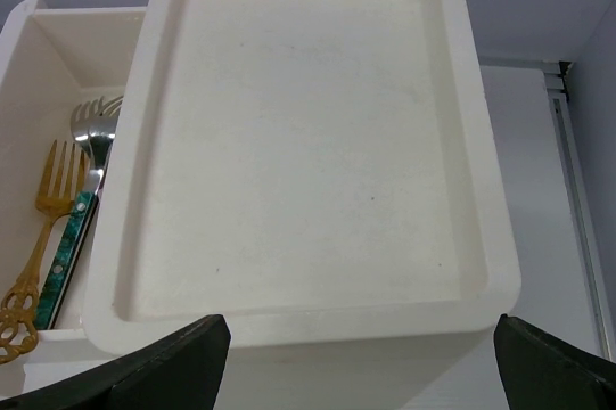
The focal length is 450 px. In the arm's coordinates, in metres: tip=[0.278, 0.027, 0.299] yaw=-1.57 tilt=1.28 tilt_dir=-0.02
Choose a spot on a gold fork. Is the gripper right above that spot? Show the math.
Gold fork: at (41, 244)
Where the gripper would land: (353, 353)
Offset right in the picture ≈ -0.203 m
Offset up in the picture ≈ 0.090 m
Picture right, in the arm's axes = (cos(yaw), sin(yaw)) = (cos(-1.57), sin(-1.57)) = (0.001, -1.000)
Picture up, in the arm's axes = (-sin(yaw), cos(yaw)) = (1.000, 0.001)
Move = offset right × picture right + offset up × picture up = -0.203 × (0.001, -1.000) + 0.090 × (1.000, 0.001) = (0.090, 0.203) m
Target = tip + move = (0.278, 0.027) + (0.090, 0.203) = (0.368, 0.230) m
Distance to move = √(0.090² + 0.203²) = 0.222 m
Lined up (within 0.02 m)? 0.222 ≥ 0.02, so no
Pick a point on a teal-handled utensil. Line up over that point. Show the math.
Teal-handled utensil: at (68, 253)
Where the gripper would land: (353, 353)
Offset right in the picture ≈ -0.183 m
Offset up in the picture ≈ 0.084 m
Picture right, in the arm's axes = (cos(yaw), sin(yaw)) = (cos(-1.57), sin(-1.57)) = (0.001, -1.000)
Picture up, in the arm's axes = (-sin(yaw), cos(yaw)) = (1.000, 0.001)
Move = offset right × picture right + offset up × picture up = -0.183 × (0.001, -1.000) + 0.084 × (1.000, 0.001) = (0.084, 0.183) m
Target = tip + move = (0.278, 0.027) + (0.084, 0.183) = (0.362, 0.210) m
Distance to move = √(0.084² + 0.183²) = 0.201 m
Lined up before moving (within 0.02 m)? 0.201 ≥ 0.02, so no
